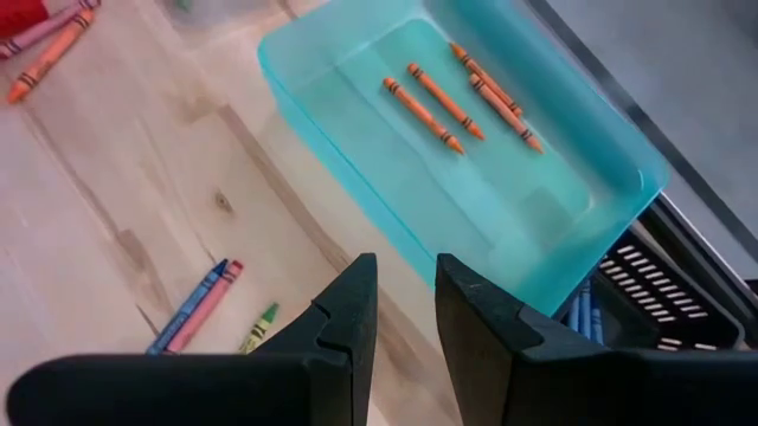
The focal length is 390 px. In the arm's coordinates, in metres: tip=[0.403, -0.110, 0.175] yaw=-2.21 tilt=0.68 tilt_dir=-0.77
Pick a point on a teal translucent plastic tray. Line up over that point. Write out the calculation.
Teal translucent plastic tray: at (592, 212)
Where the gripper would land: (366, 311)
Gap right in the image ≈ 0.191 m
Gap up in the image ≈ 0.082 m
Image right, in the arm's axes = (cos(yaw), sin(yaw)) = (cos(-2.21), sin(-2.21)) = (-0.597, -0.803)
Image up, in the arm's axes = (-sin(yaw), cos(yaw)) = (0.803, -0.597)
Move = gap right * image right + gap up * image up = 0.191 * (-0.597, -0.803) + 0.082 * (0.803, -0.597) = (-0.048, -0.202) m
Goal = tip + move = (0.403, -0.110) + (-0.048, -0.202) = (0.355, -0.312) m
Length of the move = sqrt((-0.048)^2 + (-0.202)^2) = 0.208 m
Lined up already (within 0.02 m)? 0.208 >= 0.02, so no
